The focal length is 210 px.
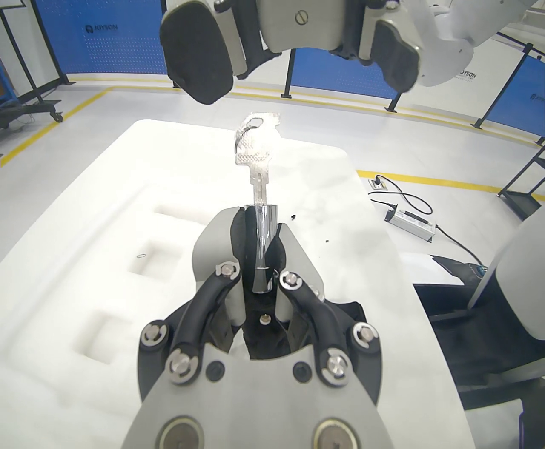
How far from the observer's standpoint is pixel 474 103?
2625 mm

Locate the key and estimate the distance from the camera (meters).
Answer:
[255, 149], 0.108 meters

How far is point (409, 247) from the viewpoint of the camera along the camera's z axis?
1158mm

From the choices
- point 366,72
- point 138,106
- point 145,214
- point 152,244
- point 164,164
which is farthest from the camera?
point 366,72

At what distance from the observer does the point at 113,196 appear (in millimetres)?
350

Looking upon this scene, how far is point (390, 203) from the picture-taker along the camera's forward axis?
1394 mm

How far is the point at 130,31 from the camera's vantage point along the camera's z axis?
83.34 inches

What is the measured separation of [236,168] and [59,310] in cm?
37.6

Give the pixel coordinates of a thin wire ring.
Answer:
[244, 132]

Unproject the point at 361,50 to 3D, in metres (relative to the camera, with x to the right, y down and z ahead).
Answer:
(0.064, -0.113, 0.122)

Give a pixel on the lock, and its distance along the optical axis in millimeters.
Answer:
(262, 246), 107 millimeters

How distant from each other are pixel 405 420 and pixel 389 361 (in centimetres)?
5.8

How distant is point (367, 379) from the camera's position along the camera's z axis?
0.191 feet

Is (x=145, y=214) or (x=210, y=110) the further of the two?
(x=210, y=110)

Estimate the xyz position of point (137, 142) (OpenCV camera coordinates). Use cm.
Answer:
(-29.4, -20.4, 47.4)

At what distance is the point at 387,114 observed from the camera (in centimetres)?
262.5

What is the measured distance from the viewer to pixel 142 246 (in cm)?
25.6

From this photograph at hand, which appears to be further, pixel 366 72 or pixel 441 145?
pixel 366 72

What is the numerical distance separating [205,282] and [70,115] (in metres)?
2.815

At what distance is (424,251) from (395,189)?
562mm
